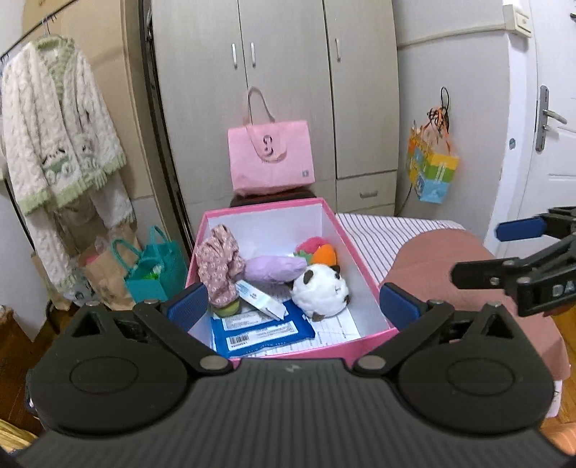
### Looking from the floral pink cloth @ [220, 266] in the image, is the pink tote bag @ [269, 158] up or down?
Up

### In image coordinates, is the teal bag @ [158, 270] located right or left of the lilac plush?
Left

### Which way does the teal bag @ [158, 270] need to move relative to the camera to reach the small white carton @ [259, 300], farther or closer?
Closer

